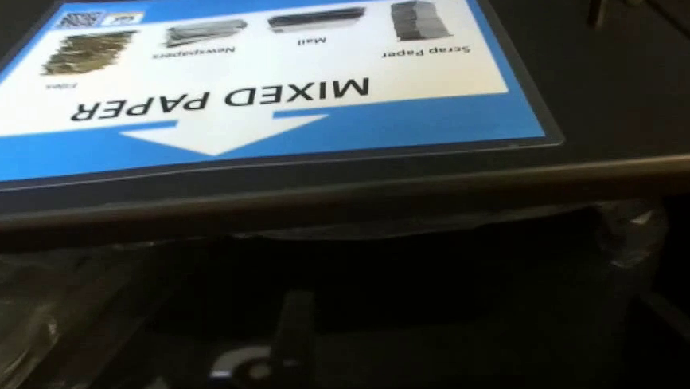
> Tell me the distance from the viewpoint to the spot at pixel (82, 19). No need to be exact. Write numbers in words.
forty centimetres
> From this vantage point, how far off is the loose liner at (634, 236)? No need to be exact. Write numbers in words.
twenty-eight centimetres
> What distance is there between the loose liner at (634, 236) and the lined bin at (13, 339)? No need to be exact. Write numbers in words.
thirty-four centimetres
> Depth estimate for the lined bin at (13, 339), please. No need to be exact. Write numbers in words.
thirty-three centimetres
> Find the distance between the spot at pixel (342, 32) and the spot at pixel (613, 111). No need to be exact. Write numbers in words.
sixteen centimetres
> I need to know: is the spot at pixel (342, 32) nearer the camera than the spot at pixel (613, 111) is? Yes or no?
no
> camera-to-spot at pixel (120, 24) minus camera-to-spot at pixel (171, 121)? No need to be exact. Write numbers in words.
eleven centimetres
